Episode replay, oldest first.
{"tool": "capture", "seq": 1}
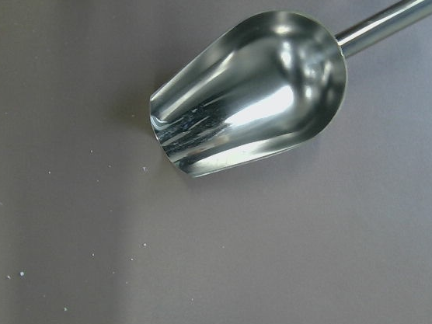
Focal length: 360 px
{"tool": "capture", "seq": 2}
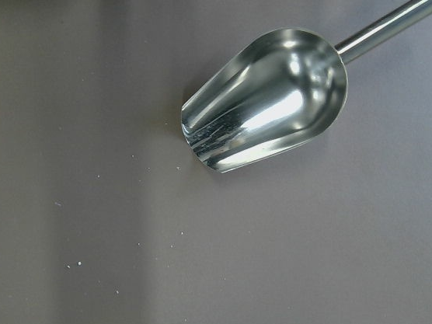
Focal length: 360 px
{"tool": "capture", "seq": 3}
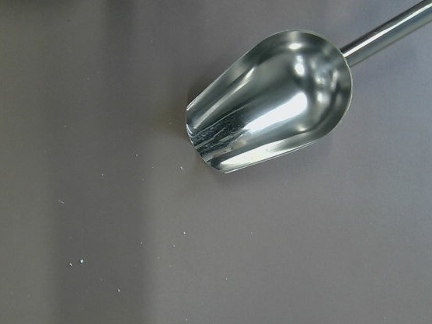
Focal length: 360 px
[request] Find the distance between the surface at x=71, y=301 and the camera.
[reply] That's 34.6 cm.
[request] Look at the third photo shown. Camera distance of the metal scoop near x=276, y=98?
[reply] Roughly 31.7 cm.
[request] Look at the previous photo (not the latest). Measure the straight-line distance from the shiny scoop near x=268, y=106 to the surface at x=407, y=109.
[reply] My estimate is 14.0 cm.
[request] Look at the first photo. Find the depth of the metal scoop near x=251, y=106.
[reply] The camera is 27.1 cm from the metal scoop near x=251, y=106.
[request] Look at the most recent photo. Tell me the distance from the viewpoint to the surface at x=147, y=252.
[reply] 34.6 cm.
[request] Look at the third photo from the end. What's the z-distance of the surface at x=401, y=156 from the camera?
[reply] It's roughly 30.5 cm from the lens.
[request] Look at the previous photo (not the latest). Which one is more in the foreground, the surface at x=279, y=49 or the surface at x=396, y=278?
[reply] The nearer one is the surface at x=279, y=49.
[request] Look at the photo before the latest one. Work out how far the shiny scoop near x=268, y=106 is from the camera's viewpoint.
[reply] Estimated at 31.8 cm.
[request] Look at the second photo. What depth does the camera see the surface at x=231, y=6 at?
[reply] It's about 33.5 cm away.
